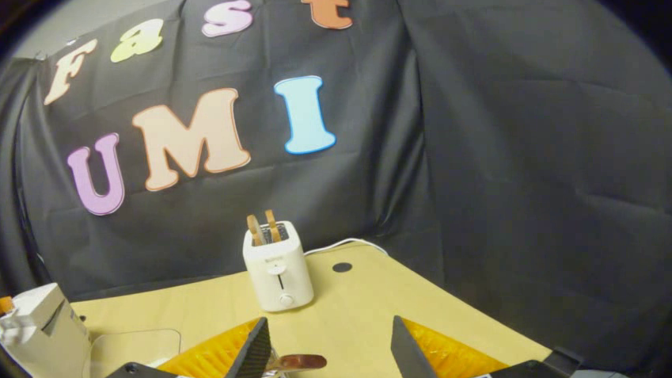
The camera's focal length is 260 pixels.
Depth-wise, which is further back, the surface at x=196, y=157 or the surface at x=422, y=246?
Answer: The surface at x=422, y=246
How far is the surface at x=238, y=211 from me, looking through this camera?
Answer: 843 millimeters
What distance is the surface at x=458, y=51 from the camera at?
Answer: 740 millimeters
Which is further into the scene, the surface at x=505, y=67 or the surface at x=419, y=174?
Answer: The surface at x=419, y=174
Work out how far the surface at x=164, y=68 is from the camera's viewpoint.
Answer: 691 millimeters
